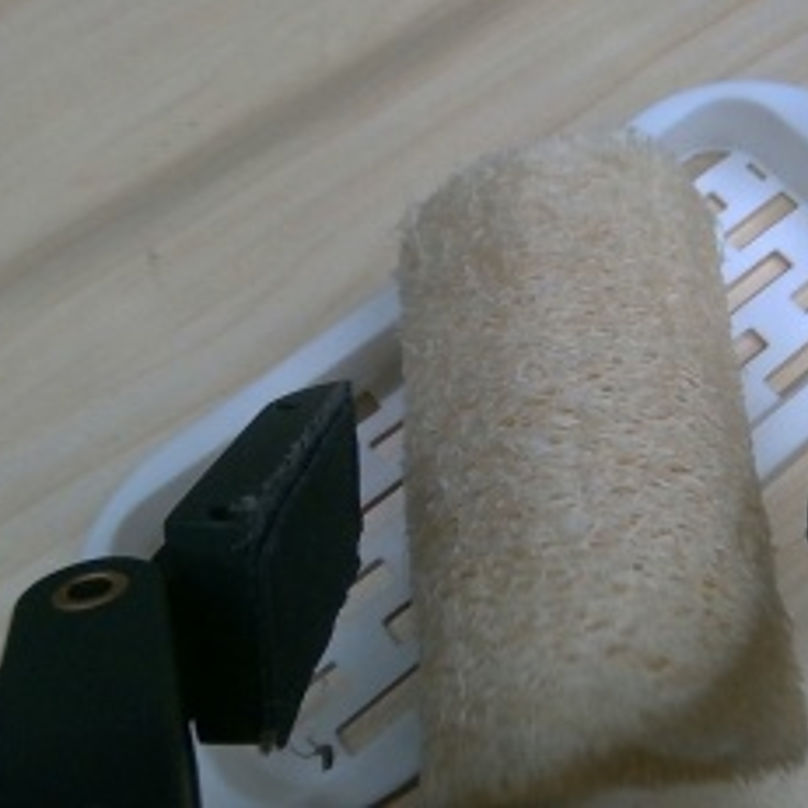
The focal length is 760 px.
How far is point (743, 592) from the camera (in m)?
0.08
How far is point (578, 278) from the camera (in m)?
0.09
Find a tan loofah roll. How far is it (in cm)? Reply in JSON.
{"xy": [610, 676], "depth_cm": 7.5}
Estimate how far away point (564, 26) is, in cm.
17.4
